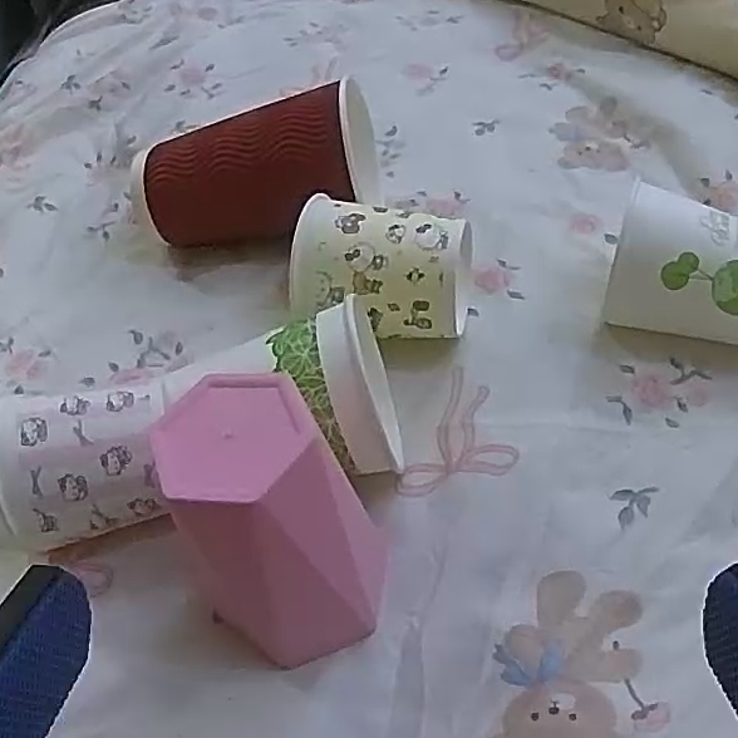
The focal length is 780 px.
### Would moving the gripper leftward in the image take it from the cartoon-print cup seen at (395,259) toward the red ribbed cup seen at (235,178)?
yes

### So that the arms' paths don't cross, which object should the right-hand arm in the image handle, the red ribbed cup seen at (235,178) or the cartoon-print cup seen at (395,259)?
the cartoon-print cup

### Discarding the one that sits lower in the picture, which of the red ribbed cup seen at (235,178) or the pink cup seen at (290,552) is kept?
the red ribbed cup

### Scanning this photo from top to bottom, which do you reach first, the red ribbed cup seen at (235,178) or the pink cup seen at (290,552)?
the red ribbed cup

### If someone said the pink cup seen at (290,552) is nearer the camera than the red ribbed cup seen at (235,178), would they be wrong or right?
right

